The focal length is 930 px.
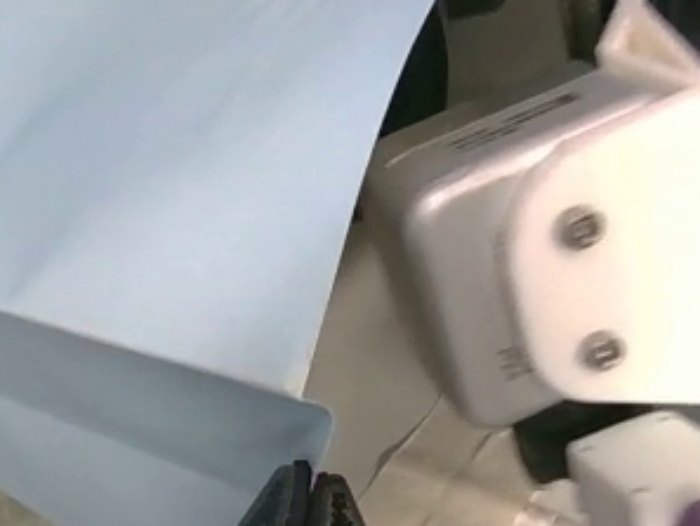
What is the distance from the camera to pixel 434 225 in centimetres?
12.0

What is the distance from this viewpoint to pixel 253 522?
0.114 meters

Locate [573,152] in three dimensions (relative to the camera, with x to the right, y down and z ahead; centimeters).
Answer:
(2.8, -1.4, 11.8)

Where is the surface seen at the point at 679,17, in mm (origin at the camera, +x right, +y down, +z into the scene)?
(62, -46, 181)

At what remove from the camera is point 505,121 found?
0.433ft

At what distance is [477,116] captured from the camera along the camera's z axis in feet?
0.456

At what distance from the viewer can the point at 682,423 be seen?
134 millimetres

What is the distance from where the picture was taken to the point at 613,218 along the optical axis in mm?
122

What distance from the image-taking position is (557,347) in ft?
0.413

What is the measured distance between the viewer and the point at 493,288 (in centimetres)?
12.4

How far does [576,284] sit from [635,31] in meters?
0.049

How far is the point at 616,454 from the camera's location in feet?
0.428

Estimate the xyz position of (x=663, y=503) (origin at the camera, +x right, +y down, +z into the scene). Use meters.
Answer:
(0.042, 0.032, 0.121)
